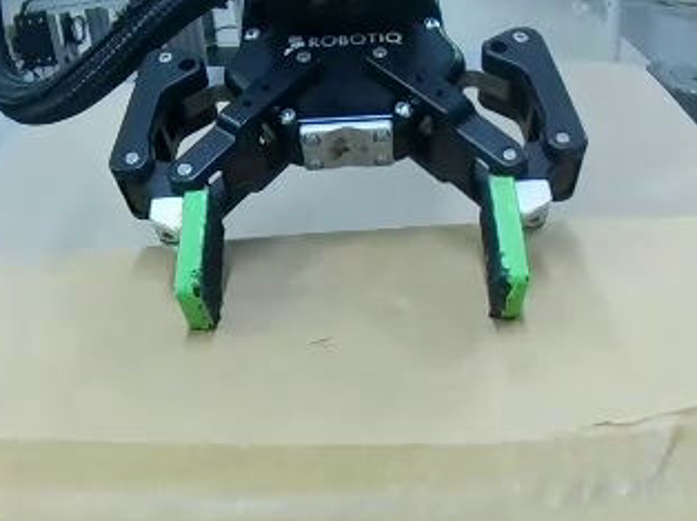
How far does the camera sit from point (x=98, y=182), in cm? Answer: 57.5cm
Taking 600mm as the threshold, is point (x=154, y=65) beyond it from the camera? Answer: No
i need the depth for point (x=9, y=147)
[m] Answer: 0.658m
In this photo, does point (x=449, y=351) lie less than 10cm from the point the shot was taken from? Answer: No
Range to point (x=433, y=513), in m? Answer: 0.175m
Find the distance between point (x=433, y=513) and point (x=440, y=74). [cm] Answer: 14.3cm
